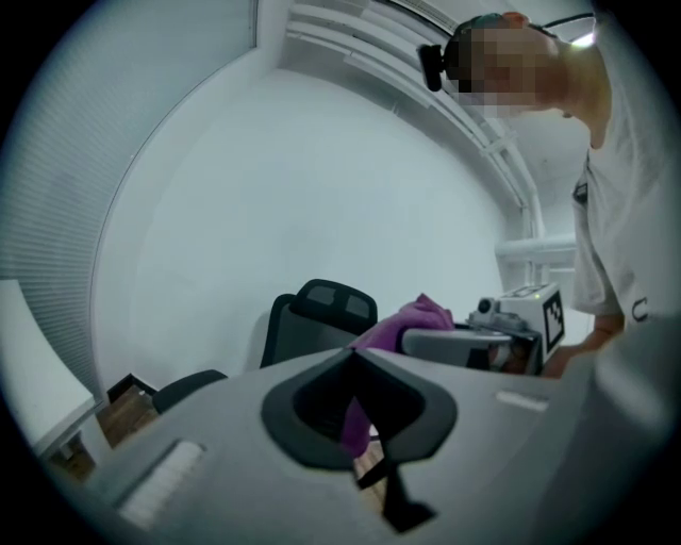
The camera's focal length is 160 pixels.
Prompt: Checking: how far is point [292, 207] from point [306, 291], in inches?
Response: Around 20.0 inches

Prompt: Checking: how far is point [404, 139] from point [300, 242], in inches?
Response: Around 48.6 inches

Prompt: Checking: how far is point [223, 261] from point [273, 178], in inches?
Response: Around 21.6 inches

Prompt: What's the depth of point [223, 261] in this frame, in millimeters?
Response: Around 727 millimeters

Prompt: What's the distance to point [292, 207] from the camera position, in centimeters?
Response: Around 83.9 centimeters

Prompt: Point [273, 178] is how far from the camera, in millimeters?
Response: Around 807 millimeters

